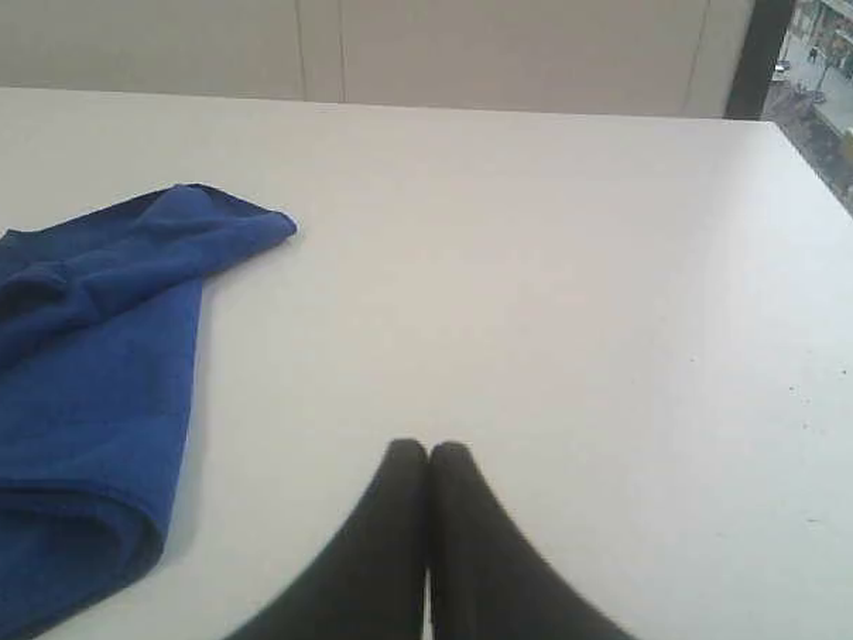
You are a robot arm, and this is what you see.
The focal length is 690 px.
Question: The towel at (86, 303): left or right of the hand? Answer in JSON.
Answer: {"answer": "left"}

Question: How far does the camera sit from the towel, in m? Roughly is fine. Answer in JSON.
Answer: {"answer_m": 0.39}

